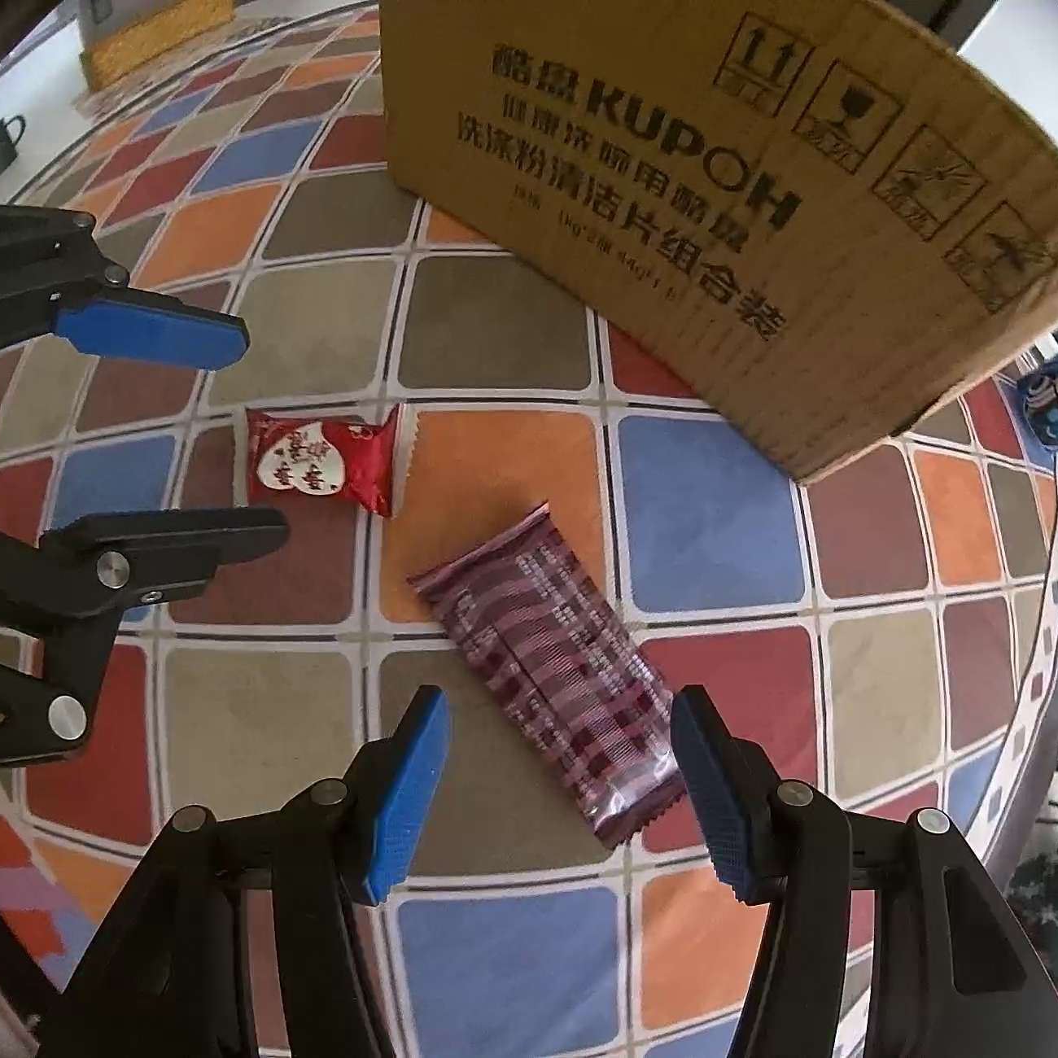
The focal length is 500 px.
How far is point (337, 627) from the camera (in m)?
0.136
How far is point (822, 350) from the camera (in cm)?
11.7
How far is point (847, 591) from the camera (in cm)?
16.9
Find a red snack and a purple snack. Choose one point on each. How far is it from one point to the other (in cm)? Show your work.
Red snack: pixel (317, 465), depth ≈ 12.7 cm
Purple snack: pixel (553, 660), depth ≈ 13.6 cm
Offset in the image plane ≈ 8.5 cm
Depth offset = 13.6 - 12.7 = 0.9 cm
Straight-line distance = √(offset in the image plane² + depth offset²) = √(8.5² + 0.9²) = 8.5 cm
